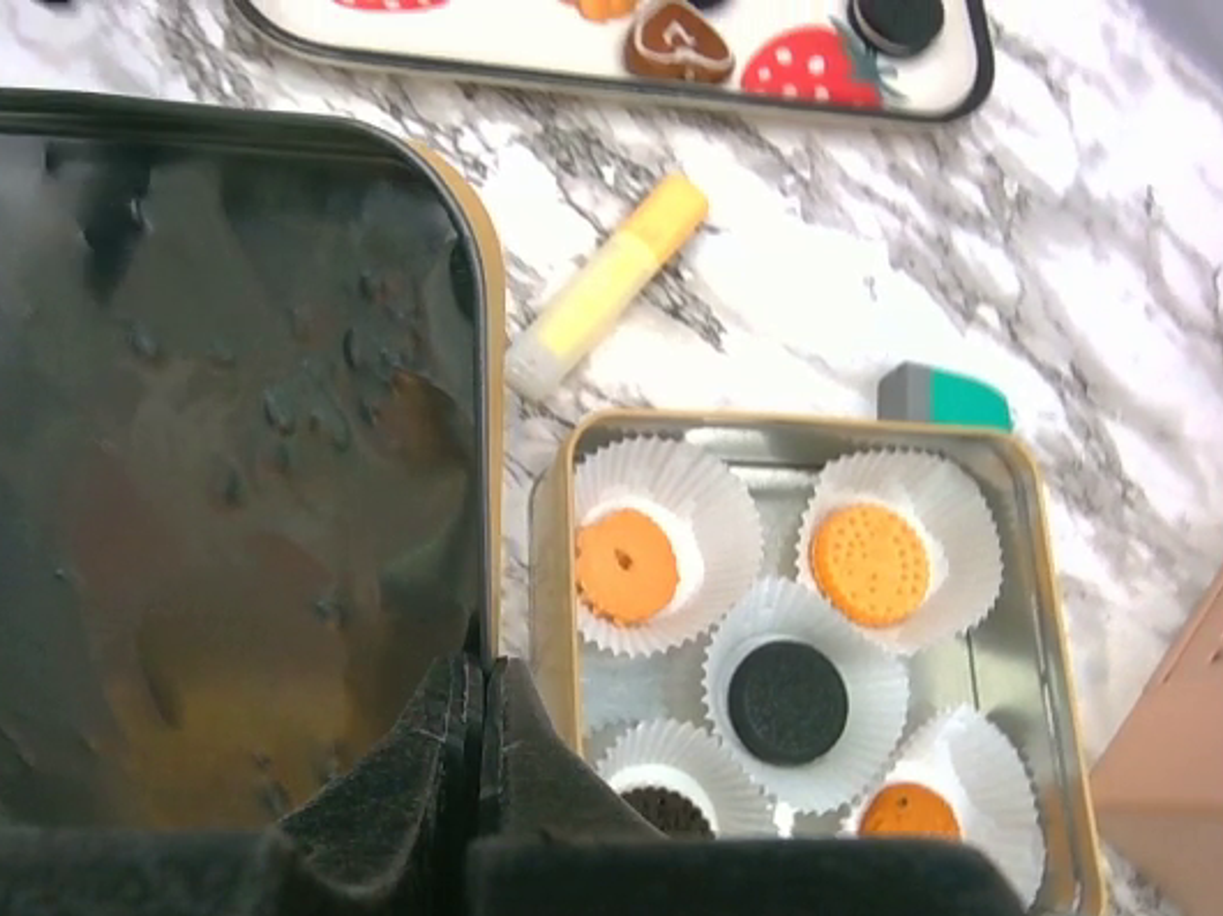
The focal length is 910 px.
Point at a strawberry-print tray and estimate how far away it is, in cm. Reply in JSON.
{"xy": [901, 58], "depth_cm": 43.1}
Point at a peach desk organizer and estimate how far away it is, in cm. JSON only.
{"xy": [1178, 771], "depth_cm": 33.4}
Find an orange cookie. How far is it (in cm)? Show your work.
Pixel: (624, 552)
Edges: (603, 520), (647, 616)
Span in the image = √((647 - 603)² + (616 - 520)²) = 106 px
True span ≈ 3.9 cm
Distance = focal length × true span / span in the image = 910 × 3.9 / 106 = 33.5 cm
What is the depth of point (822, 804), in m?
0.318
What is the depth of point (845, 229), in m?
0.409
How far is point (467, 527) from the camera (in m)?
0.147
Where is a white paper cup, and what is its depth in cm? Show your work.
Pixel: (778, 610)
Edges: (715, 633), (885, 768)
Span in the image = √((885 - 715)² + (768 - 633)²) = 217 px
True span ≈ 7.7 cm
Distance = focal length × true span / span in the image = 910 × 7.7 / 217 = 32.3 cm
